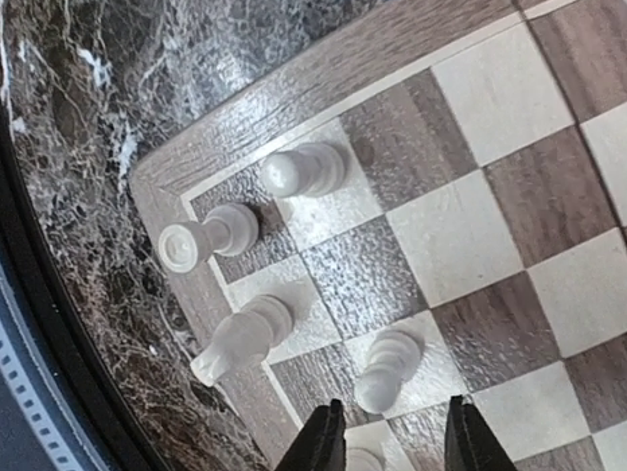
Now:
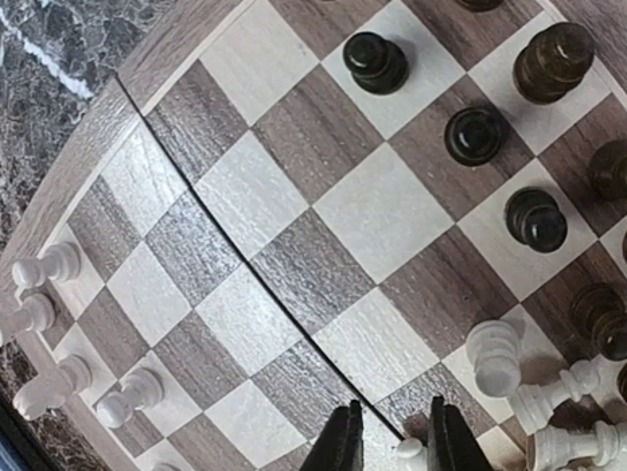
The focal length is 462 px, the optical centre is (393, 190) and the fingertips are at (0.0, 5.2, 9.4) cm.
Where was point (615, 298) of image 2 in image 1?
out of view
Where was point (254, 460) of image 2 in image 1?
[509, 453]
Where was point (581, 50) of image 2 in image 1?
out of view
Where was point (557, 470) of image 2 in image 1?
out of view
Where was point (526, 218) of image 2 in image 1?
out of view
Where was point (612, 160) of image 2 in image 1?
out of view
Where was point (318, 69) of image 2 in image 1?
out of view
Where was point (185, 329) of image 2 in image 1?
[497, 291]
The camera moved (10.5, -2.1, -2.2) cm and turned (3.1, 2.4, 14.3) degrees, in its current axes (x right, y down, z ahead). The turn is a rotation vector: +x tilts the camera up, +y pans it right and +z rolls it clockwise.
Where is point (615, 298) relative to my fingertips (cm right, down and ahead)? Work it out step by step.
Same point in image 1: out of view, so can't triangulate
Depth: about 11.7 cm
Right of the camera: about 6.2 cm
Down from the camera: about 3.0 cm
Offset = (right, down, depth) - fingertips = (6.2, 3.0, 11.7) - (0.0, 5.2, 9.4) = (6.2, -2.2, 2.3) cm
Would closing now pinch that exact spot? no
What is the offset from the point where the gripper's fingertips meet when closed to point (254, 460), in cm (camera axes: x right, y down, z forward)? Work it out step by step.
Same point in image 1: (509, 453)
Lens distortion: too large to triangulate
Depth: about 14.9 cm
Right of the camera: about -5.3 cm
Down from the camera: about 10.2 cm
Offset = (right, down, depth) - fingertips = (-5.3, 10.2, 14.9) - (0.0, 5.2, 9.4) = (-5.3, 5.0, 5.5) cm
Would closing now pinch that exact spot? no
